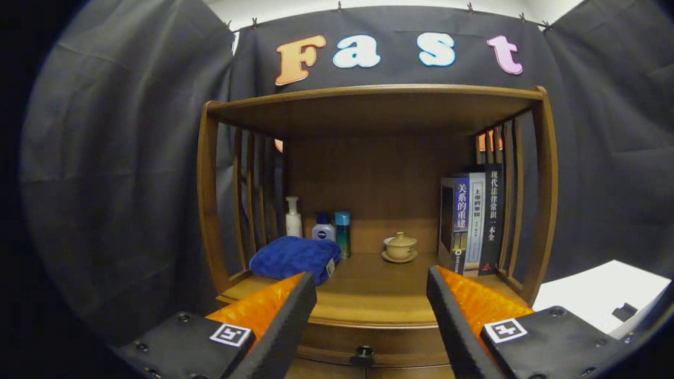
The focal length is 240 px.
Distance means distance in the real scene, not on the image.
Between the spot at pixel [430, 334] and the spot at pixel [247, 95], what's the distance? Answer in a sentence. Measured point to point, the spot at pixel [430, 334] and the spot at pixel [247, 95] are 56.2 in apart.
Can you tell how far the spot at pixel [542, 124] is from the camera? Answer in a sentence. The camera is separated from the spot at pixel [542, 124] by 11.3 in.
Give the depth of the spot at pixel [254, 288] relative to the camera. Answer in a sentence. The distance from the camera to the spot at pixel [254, 288] is 18.8 in.
